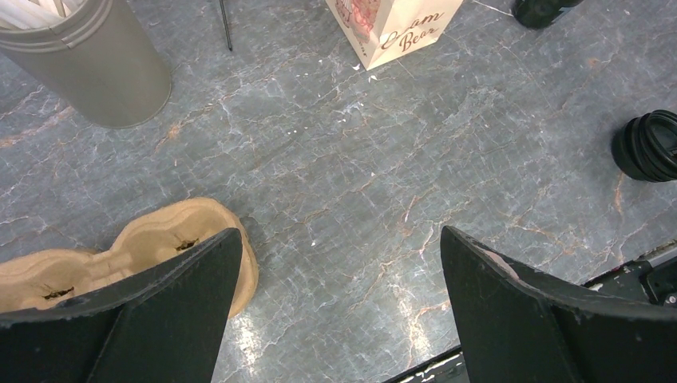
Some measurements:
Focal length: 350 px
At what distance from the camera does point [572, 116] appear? Around 47.0 centimetres
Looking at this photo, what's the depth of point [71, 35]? Around 24.7 centimetres
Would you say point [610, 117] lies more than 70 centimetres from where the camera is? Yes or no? No
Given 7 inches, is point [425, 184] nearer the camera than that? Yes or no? No
